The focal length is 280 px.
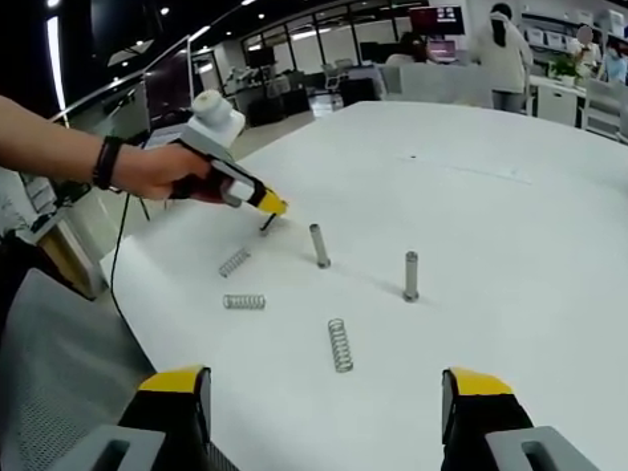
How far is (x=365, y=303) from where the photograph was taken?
0.921ft

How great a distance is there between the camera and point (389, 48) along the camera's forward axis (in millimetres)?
4337

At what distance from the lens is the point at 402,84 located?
116.7cm

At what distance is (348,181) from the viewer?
519 millimetres

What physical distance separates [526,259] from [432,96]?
3.798 feet

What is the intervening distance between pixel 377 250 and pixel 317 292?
0.10 metres

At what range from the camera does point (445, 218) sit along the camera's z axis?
36.5 centimetres

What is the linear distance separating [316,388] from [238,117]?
1.030 feet

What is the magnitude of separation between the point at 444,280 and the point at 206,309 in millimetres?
282

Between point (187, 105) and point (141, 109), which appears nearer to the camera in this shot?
point (187, 105)

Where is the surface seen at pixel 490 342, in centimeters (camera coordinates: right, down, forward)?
(16.0, 9.5, 20.4)

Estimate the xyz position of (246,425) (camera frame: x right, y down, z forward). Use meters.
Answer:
(-0.059, 0.161, 0.196)

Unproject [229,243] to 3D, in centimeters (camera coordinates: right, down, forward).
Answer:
(-13.5, 1.2, 43.3)

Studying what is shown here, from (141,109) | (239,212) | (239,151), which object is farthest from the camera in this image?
(141,109)

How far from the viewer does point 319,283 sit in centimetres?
32.0

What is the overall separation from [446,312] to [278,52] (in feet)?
20.75

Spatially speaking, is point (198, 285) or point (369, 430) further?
point (198, 285)

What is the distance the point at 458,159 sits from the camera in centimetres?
51.1

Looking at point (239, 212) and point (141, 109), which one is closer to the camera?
point (239, 212)

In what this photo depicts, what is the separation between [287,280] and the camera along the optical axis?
335mm

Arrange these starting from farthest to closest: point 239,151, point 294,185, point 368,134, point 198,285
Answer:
point 239,151
point 368,134
point 294,185
point 198,285

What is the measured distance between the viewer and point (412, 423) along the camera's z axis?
17.0 cm

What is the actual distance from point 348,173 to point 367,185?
0.07m
